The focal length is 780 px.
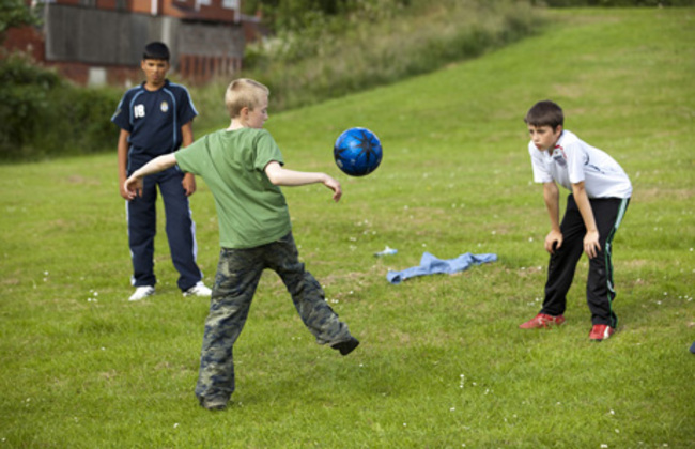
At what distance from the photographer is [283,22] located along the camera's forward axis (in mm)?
45938

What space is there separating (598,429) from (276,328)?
358 cm

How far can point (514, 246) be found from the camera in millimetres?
10625

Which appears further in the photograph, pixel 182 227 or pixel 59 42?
pixel 59 42

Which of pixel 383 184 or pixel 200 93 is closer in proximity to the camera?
pixel 383 184

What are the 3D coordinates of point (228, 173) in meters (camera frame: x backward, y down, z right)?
(-5.73, -0.37, -0.87)

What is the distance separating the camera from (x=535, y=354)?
652 cm

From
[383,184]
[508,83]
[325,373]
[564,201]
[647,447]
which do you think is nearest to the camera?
[647,447]

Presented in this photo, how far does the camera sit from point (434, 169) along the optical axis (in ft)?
63.8

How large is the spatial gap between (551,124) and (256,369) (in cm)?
321

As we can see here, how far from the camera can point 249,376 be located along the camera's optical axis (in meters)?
6.42

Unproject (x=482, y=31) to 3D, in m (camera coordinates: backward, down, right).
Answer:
(-35.66, -8.81, 6.17)

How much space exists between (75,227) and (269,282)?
6.47 metres

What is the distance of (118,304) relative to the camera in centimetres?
905

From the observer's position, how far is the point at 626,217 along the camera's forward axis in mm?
12250

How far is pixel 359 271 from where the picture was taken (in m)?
9.88

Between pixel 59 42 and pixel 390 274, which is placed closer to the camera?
pixel 390 274

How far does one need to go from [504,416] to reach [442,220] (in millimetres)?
7916

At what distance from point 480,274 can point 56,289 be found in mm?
5378

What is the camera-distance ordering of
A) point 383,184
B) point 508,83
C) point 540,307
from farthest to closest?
point 508,83 → point 383,184 → point 540,307

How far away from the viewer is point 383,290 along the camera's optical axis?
29.1ft

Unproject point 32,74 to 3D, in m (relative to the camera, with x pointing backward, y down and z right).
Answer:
(-31.25, -6.01, -12.59)

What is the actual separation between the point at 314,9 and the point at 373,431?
42991 millimetres
